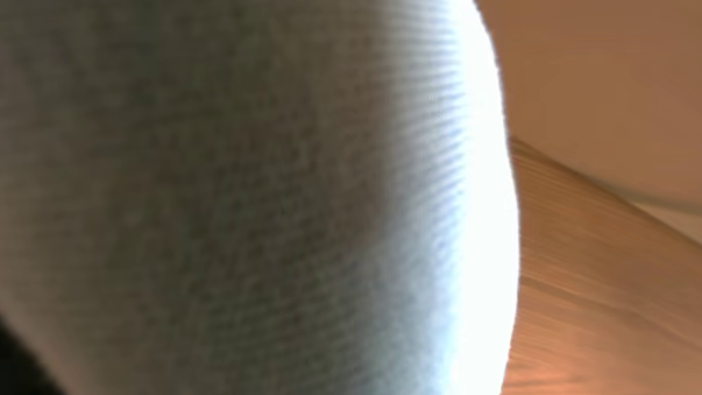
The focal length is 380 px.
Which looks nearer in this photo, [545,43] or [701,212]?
[545,43]

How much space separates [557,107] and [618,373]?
1.187 feet

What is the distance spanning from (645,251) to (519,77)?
1.347ft

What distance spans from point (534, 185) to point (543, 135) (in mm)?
66

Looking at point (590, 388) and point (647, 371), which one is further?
point (647, 371)

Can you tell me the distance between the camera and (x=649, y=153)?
0.396 m

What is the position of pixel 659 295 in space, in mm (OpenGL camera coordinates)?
(458, -145, -549)

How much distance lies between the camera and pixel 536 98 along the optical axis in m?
0.357

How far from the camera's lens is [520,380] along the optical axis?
0.395 metres

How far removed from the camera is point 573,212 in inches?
19.23

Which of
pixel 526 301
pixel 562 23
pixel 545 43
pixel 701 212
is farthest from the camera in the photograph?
pixel 701 212

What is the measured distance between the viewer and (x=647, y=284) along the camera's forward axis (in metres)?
0.539

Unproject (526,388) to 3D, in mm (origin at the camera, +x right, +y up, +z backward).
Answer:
(188, -204, -397)

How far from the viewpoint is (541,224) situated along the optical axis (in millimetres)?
455

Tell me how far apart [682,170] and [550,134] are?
0.496 feet

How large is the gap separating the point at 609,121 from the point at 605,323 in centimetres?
27.7

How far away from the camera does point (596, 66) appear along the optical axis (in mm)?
290

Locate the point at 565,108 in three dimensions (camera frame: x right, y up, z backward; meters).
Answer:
(0.206, 0.085, -0.360)

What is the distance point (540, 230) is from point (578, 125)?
0.133m

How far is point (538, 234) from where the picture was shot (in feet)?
1.471

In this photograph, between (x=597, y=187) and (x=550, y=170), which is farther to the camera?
(x=597, y=187)

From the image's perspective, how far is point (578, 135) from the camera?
404 millimetres

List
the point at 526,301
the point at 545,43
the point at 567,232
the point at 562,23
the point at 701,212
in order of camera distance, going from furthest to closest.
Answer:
the point at 701,212
the point at 567,232
the point at 526,301
the point at 545,43
the point at 562,23
